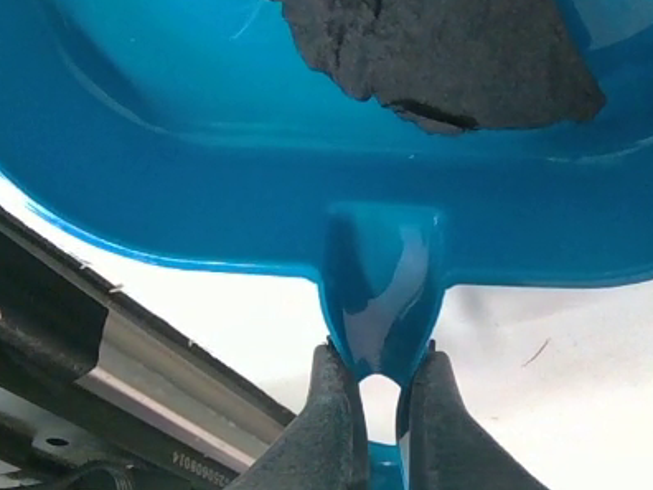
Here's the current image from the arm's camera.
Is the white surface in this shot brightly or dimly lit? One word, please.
Brightly
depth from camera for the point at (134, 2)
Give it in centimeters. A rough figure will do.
11 centimeters
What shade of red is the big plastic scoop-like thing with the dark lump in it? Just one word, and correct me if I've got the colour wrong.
Blue
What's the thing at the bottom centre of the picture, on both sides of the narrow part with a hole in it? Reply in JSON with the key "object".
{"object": "gripper fingers"}
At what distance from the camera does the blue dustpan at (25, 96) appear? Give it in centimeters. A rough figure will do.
11 centimeters
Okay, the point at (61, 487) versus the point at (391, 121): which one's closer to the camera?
the point at (391, 121)
